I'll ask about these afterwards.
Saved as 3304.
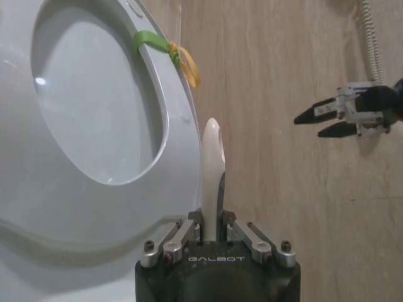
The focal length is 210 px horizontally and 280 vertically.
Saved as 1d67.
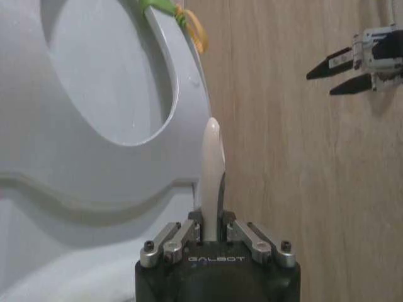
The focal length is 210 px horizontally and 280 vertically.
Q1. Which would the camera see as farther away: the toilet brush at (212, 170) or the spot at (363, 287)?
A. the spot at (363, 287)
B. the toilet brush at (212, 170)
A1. A

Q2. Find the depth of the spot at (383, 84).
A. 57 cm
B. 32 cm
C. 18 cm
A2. B

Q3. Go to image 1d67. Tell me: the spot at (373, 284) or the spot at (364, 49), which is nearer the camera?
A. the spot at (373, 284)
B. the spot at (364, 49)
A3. B

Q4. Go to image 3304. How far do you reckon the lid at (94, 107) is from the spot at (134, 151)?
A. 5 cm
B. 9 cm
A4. B

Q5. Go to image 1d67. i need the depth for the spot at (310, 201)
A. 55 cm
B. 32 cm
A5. A

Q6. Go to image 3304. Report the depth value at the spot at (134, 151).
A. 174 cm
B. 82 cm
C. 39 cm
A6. C

